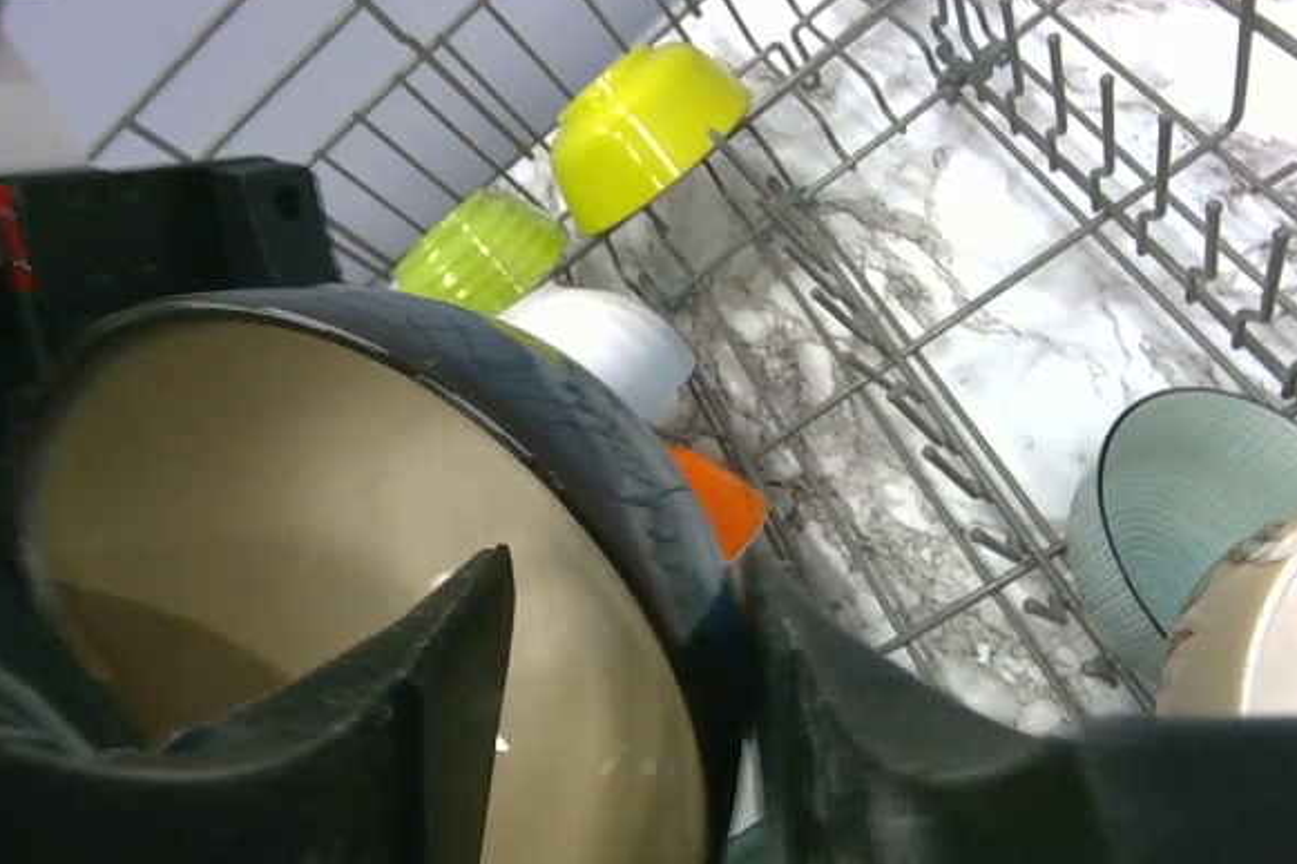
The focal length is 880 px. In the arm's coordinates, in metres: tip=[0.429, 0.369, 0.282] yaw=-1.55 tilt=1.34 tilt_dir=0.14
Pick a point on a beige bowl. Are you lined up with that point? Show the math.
Beige bowl: pixel (1289, 655)
Spot straight below the gripper: (948, 748)
Error right in the picture ≈ 0.110 m
Error up in the picture ≈ 0.002 m
Picture right, in the arm's axes = (cos(yaw), sin(yaw)) = (cos(-1.55), sin(-1.55)) = (0.021, -1.000)
Picture up, in the arm's axes = (-sin(yaw), cos(yaw)) = (1.000, 0.021)
Move = error right * picture right + error up * picture up = 0.110 * (0.021, -1.000) + 0.002 * (1.000, 0.021) = (0.004, -0.110) m
Goal = tip + move = (0.429, 0.369) + (0.004, -0.110) = (0.433, 0.259) m
Length of the move = sqrt(0.004^2 + (-0.110)^2) = 0.110 m
Lined up (within 0.02 m)? 0.110 >= 0.02, so no
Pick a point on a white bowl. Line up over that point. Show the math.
White bowl: pixel (615, 336)
Spot straight below the gripper: (948, 748)
Error right in the picture ≈ -0.085 m
Error up in the picture ≈ 0.155 m
Picture right, in the arm's axes = (cos(yaw), sin(yaw)) = (cos(-1.55), sin(-1.55)) = (0.021, -1.000)
Picture up, in the arm's axes = (-sin(yaw), cos(yaw)) = (1.000, 0.021)
Move = error right * picture right + error up * picture up = -0.085 * (0.021, -1.000) + 0.155 * (1.000, 0.021) = (0.153, 0.088) m
Goal = tip + move = (0.429, 0.369) + (0.153, 0.088) = (0.582, 0.457) m
Length of the move = sqrt(0.153^2 + 0.088^2) = 0.177 m
Lined up already (within 0.02 m)? 0.177 >= 0.02, so no
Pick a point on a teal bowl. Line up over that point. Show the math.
Teal bowl: pixel (1199, 469)
Spot straight below the gripper: (948, 748)
Error right in the picture ≈ 0.110 m
Error up in the picture ≈ 0.079 m
Picture right, in the arm's axes = (cos(yaw), sin(yaw)) = (cos(-1.55), sin(-1.55)) = (0.021, -1.000)
Picture up, in the arm's axes = (-sin(yaw), cos(yaw)) = (1.000, 0.021)
Move = error right * picture right + error up * picture up = 0.110 * (0.021, -1.000) + 0.079 * (1.000, 0.021) = (0.081, -0.108) m
Goal = tip + move = (0.429, 0.369) + (0.081, -0.108) = (0.510, 0.261) m
Length of the move = sqrt(0.081^2 + (-0.108)^2) = 0.135 m
Lined up already (within 0.02 m)? 0.135 >= 0.02, so no
